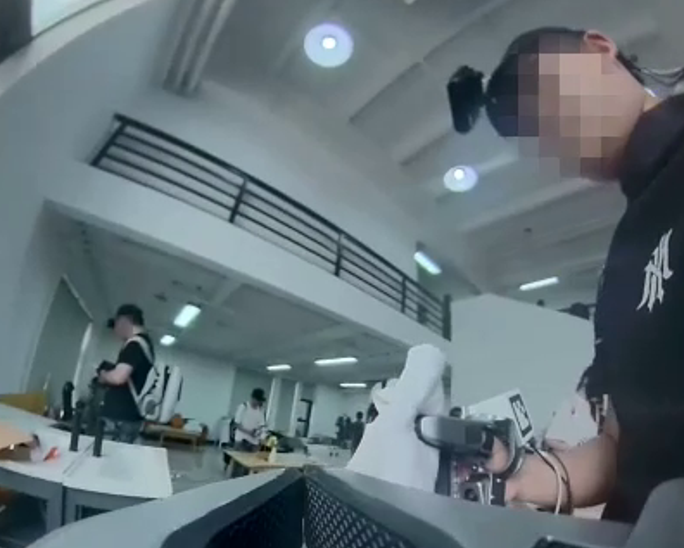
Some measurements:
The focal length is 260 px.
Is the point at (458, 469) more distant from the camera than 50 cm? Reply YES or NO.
NO
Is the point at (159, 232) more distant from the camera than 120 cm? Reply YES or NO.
YES
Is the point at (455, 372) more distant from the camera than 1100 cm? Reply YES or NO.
NO
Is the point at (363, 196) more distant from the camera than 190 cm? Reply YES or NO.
YES
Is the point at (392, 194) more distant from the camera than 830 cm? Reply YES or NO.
NO
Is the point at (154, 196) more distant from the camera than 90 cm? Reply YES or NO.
YES
